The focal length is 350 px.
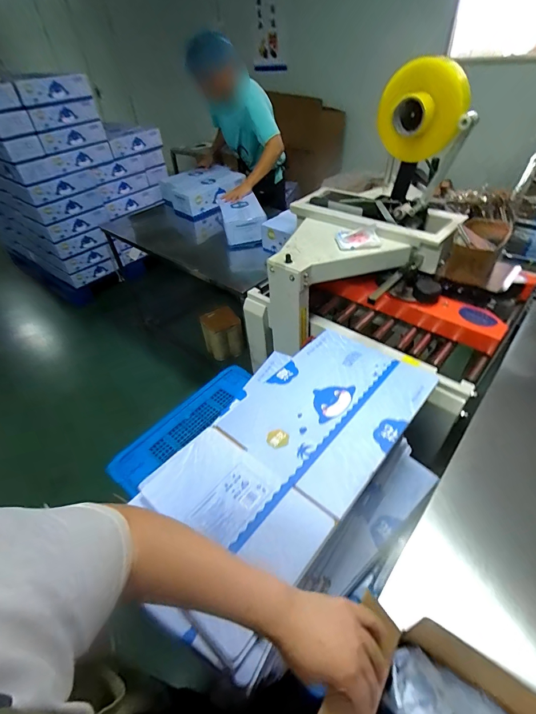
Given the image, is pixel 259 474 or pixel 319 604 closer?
pixel 319 604

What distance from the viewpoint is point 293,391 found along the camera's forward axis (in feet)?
2.654

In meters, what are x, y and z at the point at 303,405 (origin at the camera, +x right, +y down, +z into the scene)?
(0.080, 0.108, 0.769)

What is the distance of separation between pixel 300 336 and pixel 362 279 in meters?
0.322

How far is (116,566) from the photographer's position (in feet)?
1.043

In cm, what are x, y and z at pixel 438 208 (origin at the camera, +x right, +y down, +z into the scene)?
(59.5, -51.7, 120.3)

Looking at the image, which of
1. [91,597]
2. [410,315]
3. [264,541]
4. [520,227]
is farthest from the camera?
[520,227]

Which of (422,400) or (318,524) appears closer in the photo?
(318,524)

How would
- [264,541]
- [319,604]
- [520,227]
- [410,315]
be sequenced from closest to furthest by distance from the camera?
[319,604], [264,541], [410,315], [520,227]

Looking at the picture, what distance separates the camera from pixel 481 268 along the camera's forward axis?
1.019 m

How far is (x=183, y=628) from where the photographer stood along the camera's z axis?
511 mm

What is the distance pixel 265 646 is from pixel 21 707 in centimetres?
41.4

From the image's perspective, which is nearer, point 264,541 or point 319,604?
point 319,604

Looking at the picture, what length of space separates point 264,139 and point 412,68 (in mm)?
1382

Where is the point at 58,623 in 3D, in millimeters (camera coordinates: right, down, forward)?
(-129, 163, 211)

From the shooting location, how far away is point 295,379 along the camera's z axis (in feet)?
2.755

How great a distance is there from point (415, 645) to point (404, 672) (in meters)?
0.031

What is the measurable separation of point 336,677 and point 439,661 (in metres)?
0.190

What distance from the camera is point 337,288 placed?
130.6 centimetres

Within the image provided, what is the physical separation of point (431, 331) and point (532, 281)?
0.437 metres

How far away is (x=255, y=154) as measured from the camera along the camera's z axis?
232.4 cm

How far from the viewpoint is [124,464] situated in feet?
3.847

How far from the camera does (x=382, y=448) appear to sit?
675 millimetres
